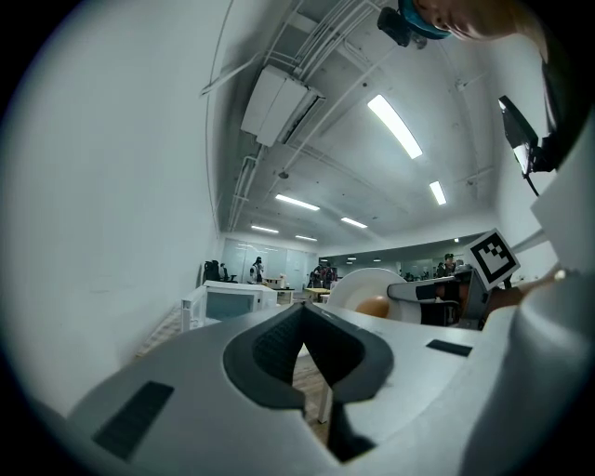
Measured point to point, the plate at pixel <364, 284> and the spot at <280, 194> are three hundred fourteen centimetres apart.
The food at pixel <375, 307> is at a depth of seventeen centimetres.
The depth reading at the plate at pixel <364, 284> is twenty-one centimetres.
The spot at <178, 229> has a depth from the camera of ninety-five centimetres.
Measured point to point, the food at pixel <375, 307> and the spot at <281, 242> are six hundred five centimetres apart.
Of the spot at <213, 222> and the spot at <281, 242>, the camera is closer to the spot at <213, 222>.
